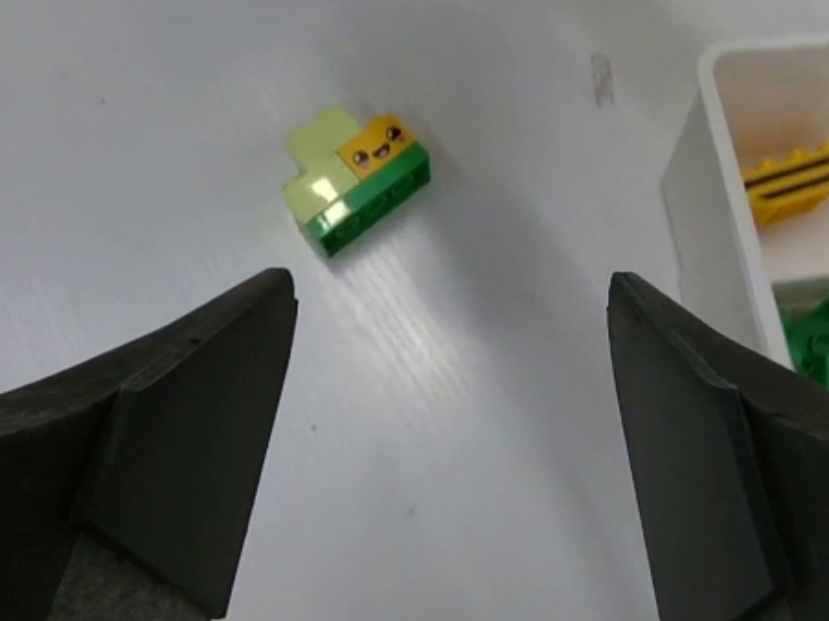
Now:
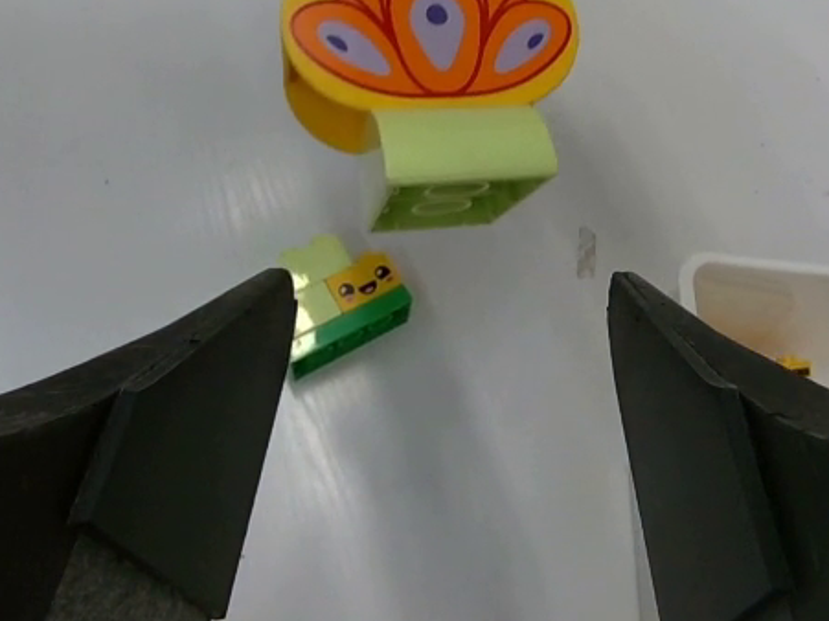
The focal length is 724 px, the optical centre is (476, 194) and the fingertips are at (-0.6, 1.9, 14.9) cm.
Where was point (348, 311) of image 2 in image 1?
[366, 177]
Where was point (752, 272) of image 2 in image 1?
[775, 56]
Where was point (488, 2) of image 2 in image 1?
out of view
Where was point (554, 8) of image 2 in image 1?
out of view
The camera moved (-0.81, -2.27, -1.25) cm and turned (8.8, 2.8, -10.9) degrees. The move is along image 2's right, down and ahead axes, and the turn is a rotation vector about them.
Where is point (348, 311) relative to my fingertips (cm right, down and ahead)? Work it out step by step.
In image 1: (366, 177)
Lens distortion: small
Without the rotation = (366, 177) rotated by (-8.8, -2.8, 10.9) degrees = (324, 264)
Shift in y = 264 - 311 = -47 px
Pixels from centre = 264 - 194 = 70 px
Depth = (focal length * move down - pixels from centre * move ahead) / shift = (724 * (-2.27) - 70 * (-1.25)) / (-47) = (-1643.48 - (-87.5)) / (-47) = -1555.98 / (-47) = 33.1 cm
Right of the camera = (x - centre x) * depth / focal length = (348 - 476) * 33.1 / 724 = -5.9 cm
Down from the camera = (y - centre y) * depth / focal length = (311 - 194) * 33.1 / 724 = 5.3 cm
From the fingertips = (right, down, depth) - fingertips = (-5.9, 5.3, 33.1) - (-0.6, 1.9, 14.9) = (-5.3, 3.4, 18.2) cm
Between the fingers? no
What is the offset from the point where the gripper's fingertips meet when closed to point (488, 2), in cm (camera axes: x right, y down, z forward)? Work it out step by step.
In image 1: out of view, so can't triangulate
Depth: about 15.3 cm
Right of the camera = (x - centre x) * depth / focal length = (488 - 476) * 15.3 / 724 = 0.3 cm
Down from the camera = (y - centre y) * depth / focal length = (2 - 194) * 15.3 / 724 = -4.1 cm
From the fingertips = (right, down, depth) - fingertips = (0.3, -4.1, 15.3) - (-0.6, 1.9, 14.9) = (0.9, -6.0, 0.4) cm
Between the fingers? no
